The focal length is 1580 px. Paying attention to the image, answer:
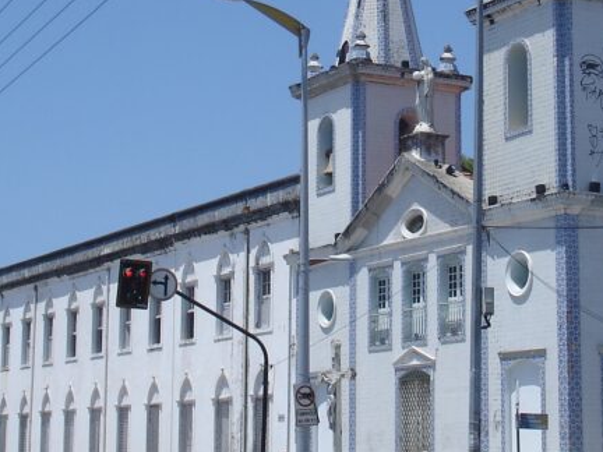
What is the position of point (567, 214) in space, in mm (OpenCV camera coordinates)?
(5738, -249, 33864)

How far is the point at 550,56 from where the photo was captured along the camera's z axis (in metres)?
34.8

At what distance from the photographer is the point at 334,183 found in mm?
43210

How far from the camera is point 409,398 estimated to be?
3863 cm

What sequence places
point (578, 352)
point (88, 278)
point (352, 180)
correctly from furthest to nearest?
point (88, 278) > point (352, 180) > point (578, 352)

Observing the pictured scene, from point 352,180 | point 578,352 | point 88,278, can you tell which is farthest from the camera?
point 88,278

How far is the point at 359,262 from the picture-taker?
1620 inches

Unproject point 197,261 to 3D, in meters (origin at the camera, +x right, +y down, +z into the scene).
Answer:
(-3.28, 1.12, 50.48)

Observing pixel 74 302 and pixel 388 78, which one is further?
pixel 74 302

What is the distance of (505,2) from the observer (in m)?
36.2

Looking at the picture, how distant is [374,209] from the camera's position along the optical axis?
133 feet

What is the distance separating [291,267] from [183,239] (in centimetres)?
844

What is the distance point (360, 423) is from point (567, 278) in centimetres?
886

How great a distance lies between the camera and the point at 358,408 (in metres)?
40.6

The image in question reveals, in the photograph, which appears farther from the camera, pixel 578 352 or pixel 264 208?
pixel 264 208

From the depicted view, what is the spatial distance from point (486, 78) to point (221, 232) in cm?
1406

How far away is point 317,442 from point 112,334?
15.7 metres

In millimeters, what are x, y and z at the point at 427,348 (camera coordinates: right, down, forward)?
(3035, 2930, 37983)

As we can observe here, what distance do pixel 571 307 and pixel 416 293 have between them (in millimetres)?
6226

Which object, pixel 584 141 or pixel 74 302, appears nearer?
pixel 584 141

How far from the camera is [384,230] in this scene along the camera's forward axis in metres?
40.2

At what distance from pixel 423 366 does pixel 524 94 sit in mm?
6980

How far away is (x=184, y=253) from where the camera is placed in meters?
51.5
